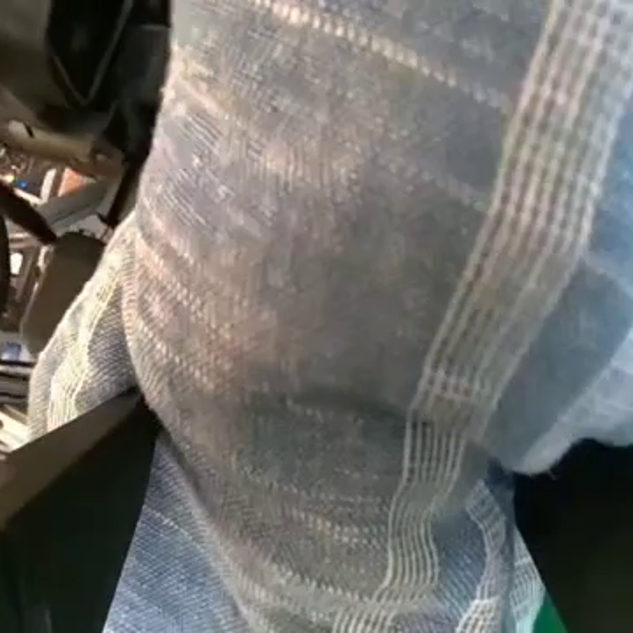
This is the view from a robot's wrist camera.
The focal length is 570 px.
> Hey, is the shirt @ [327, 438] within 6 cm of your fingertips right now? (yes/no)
yes
